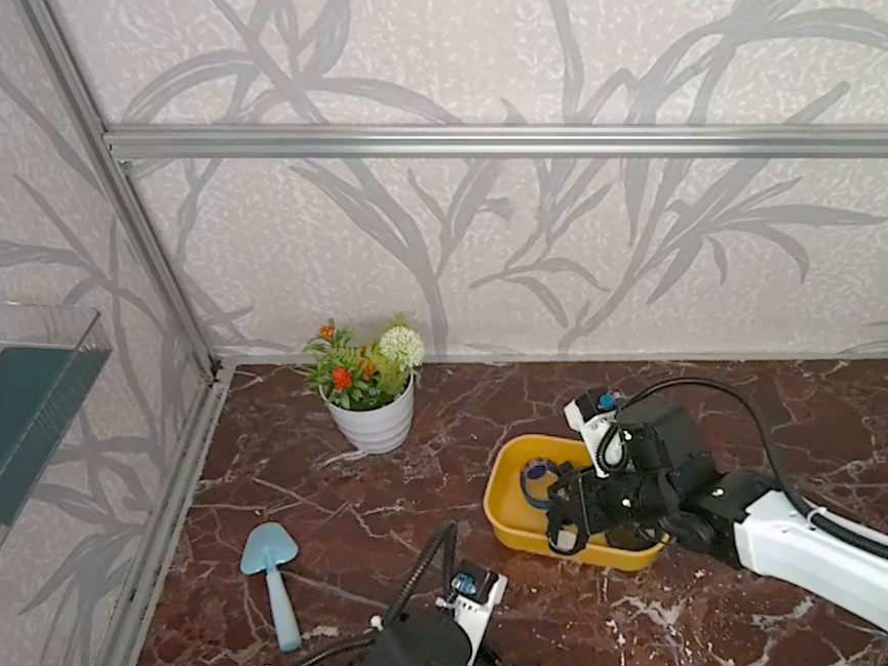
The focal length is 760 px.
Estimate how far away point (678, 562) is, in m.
0.998
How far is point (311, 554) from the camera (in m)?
1.009
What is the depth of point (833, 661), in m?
0.919
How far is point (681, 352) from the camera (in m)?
1.271
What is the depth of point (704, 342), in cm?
125.9
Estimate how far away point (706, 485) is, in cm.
70.0
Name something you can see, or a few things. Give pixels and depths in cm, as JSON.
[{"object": "white ribbed flower pot", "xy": [383, 427], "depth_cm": 106.4}, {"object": "artificial green flower plant", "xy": [354, 375], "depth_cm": 100.5}]
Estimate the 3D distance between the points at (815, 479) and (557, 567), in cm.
39.8
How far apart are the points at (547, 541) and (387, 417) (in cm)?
31.0
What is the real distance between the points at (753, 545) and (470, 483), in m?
0.536
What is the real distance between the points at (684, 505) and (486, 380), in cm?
58.9
